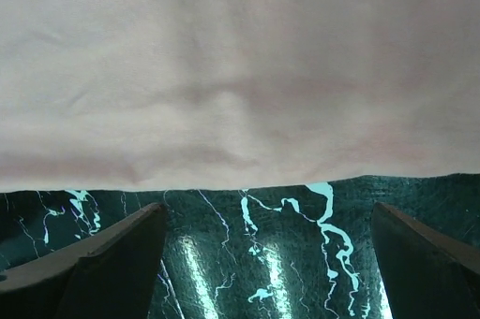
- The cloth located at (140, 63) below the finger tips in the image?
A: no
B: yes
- A
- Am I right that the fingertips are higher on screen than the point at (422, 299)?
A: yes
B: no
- A
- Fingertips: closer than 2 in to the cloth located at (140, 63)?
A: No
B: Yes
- A
